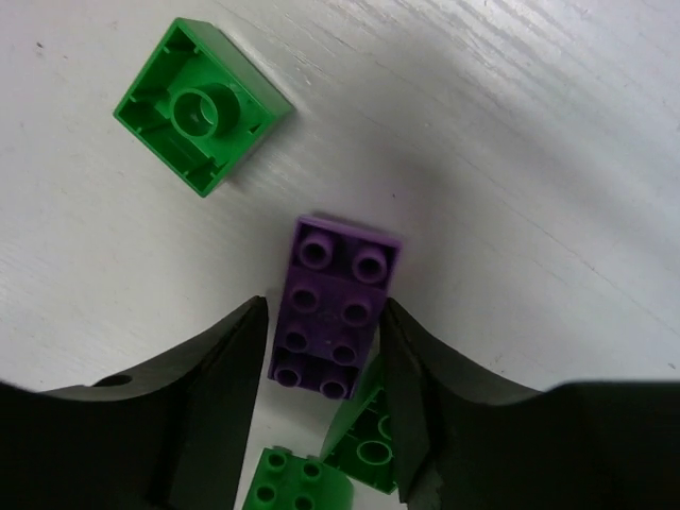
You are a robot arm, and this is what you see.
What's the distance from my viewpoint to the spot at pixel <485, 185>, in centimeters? It's about 12.6 centimeters away.
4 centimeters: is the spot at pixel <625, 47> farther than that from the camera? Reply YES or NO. YES
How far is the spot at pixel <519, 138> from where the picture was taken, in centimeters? The depth is 11.9 centimeters.
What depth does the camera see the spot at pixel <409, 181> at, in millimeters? Maybe 129 millimeters.
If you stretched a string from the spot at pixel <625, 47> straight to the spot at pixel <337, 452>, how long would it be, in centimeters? I get 15.6 centimeters.
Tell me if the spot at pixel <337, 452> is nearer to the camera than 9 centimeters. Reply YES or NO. NO
